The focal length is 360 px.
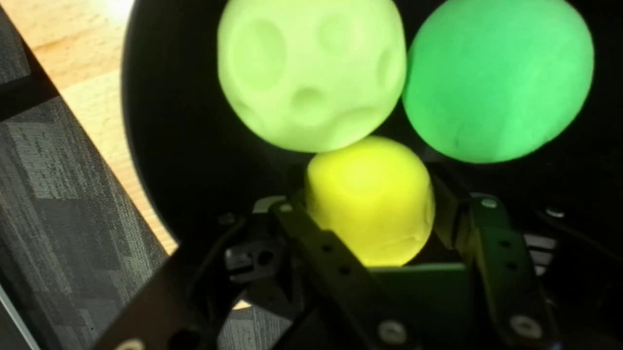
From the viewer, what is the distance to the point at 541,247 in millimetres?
110

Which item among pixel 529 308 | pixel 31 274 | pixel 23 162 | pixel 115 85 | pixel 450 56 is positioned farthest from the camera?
pixel 31 274

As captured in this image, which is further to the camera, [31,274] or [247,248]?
[31,274]

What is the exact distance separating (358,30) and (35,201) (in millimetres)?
1578

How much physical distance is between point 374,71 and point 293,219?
0.167ft

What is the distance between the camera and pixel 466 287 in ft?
0.290

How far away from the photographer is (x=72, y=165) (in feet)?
3.971

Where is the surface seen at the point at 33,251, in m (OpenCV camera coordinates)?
(-1.114, 0.299, 1.425)

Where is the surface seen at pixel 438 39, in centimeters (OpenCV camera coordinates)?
(3.9, -4.2, 10.9)

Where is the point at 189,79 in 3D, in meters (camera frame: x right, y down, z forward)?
(-0.044, -0.034, 0.127)

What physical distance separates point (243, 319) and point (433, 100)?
5.530 ft

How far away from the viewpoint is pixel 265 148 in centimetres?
17.3

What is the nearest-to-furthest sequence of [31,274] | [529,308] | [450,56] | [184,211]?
[529,308], [450,56], [184,211], [31,274]

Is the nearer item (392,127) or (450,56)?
(450,56)

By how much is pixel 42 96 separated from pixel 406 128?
2.309ft

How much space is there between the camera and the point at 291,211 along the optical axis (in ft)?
0.390

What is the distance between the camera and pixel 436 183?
0.463 ft

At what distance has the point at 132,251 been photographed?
1.400m

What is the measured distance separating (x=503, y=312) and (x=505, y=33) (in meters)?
0.074

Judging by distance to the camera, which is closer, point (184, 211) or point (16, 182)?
point (184, 211)

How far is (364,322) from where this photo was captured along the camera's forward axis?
0.227ft

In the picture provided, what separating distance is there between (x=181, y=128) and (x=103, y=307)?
1.805 m

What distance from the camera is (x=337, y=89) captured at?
0.333ft
